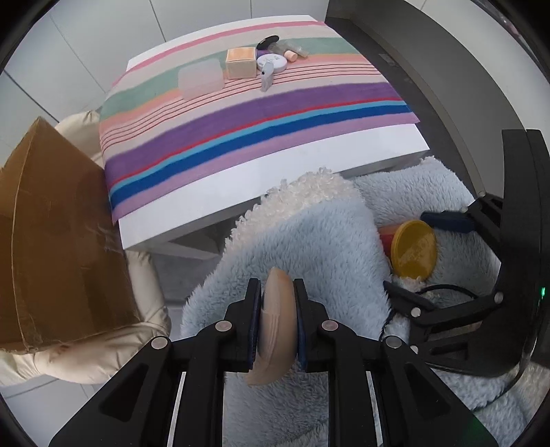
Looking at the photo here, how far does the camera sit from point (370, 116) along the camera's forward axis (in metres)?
0.302

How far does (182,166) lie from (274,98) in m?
0.188

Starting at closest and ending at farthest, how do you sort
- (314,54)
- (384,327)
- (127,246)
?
(384,327) < (127,246) < (314,54)

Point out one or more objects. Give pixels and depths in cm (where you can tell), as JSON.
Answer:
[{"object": "brown cardboard box", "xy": [51, 240]}, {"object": "peach cube box", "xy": [240, 62], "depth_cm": 26.9}, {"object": "cream cushion", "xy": [102, 344]}, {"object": "low white table", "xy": [275, 171], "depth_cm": 27.9}, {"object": "clear plastic box", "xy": [201, 78]}, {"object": "fluffy light-blue blanket", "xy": [309, 248], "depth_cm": 14.4}]

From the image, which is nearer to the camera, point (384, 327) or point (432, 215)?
point (384, 327)

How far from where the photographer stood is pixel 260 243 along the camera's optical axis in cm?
15.5

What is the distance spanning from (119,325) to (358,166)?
1.375ft

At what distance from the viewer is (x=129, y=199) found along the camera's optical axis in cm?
26.4

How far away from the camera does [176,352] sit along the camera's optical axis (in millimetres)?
67

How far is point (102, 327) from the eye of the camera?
182 millimetres

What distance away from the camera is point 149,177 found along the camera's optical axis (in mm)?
273

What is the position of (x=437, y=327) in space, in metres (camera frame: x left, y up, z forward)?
(-0.105, -0.061, 0.095)

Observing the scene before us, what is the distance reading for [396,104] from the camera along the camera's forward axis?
0.312 metres

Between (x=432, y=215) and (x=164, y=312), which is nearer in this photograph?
(x=432, y=215)

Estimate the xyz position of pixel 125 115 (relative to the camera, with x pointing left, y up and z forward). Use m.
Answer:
(0.288, 0.227, 0.287)

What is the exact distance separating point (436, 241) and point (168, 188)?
1.106ft

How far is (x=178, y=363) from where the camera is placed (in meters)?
0.064

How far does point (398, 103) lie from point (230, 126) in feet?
1.099
